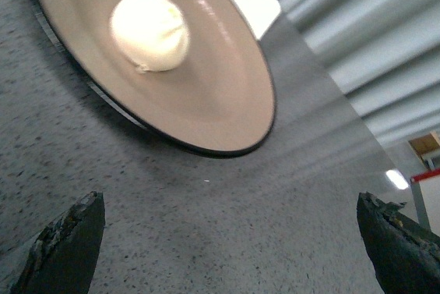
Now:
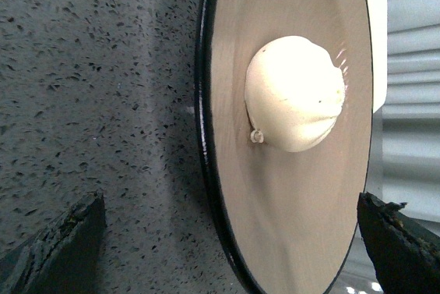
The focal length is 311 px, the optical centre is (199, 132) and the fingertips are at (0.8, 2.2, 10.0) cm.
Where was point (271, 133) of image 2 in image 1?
[150, 61]
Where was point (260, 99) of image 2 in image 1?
[129, 45]
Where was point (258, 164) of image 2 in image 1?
[161, 88]
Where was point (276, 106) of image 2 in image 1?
[139, 42]
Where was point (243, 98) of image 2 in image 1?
[118, 52]
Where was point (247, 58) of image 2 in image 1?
[106, 30]
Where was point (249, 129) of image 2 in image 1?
[134, 67]
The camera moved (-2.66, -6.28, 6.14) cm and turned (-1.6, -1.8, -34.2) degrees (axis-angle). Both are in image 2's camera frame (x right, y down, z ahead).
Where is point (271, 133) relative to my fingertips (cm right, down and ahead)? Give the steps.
Match in image 1: (150, 61)
Lens distortion: small
Corrected for the turn = (150, 61) rotated by (1.6, 1.8, 34.2) degrees = (210, 40)
Shift in y = 40 - 133 = -93 px
Pixels from centre = 40 - 132 = -92 px
Depth = (focal length * move down - pixels from centre * move ahead) / shift = (311 * (-6.28) - (-92) * 6.14) / (-93) = (-1953.08 - (-564.88)) / (-93) = -1388.2 / (-93) = 14.9 cm
Right of the camera = (x - centre x) * depth / focal length = (271 - 199) * 14.9 / 311 = 3.4 cm
Down from the camera = (y - centre y) * depth / focal length = (133 - 132) * 14.9 / 311 = 0.0 cm
Offset = (right, down, depth) - fingertips = (3.4, 0.0, 14.9) - (0.8, 2.2, 10.0) = (2.6, -2.2, 4.9) cm
Would the fingertips close on that exact spot? no
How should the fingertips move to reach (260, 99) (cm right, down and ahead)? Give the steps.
Match in image 1: (129, 45)
Lens distortion: small
Corrected for the turn = (129, 45) rotated by (1.6, 1.8, 34.2) degrees = (202, 15)
Shift in y = 15 - 99 = -84 px
Pixels from centre = 15 - 132 = -117 px
Depth = (focal length * move down - pixels from centre * move ahead) / shift = (311 * (-6.28) - (-117) * 6.14) / (-84) = (-1953.08 - (-718.38)) / (-84) = -1234.7 / (-84) = 14.7 cm
Right of the camera = (x - centre x) * depth / focal length = (260 - 199) * 14.7 / 311 = 2.9 cm
Down from the camera = (y - centre y) * depth / focal length = (99 - 132) * 14.7 / 311 = -1.6 cm
Offset = (right, down, depth) - fingertips = (2.9, -1.6, 14.7) - (0.8, 2.2, 10.0) = (2.1, -3.8, 4.7) cm
Would the fingertips close on that exact spot? no
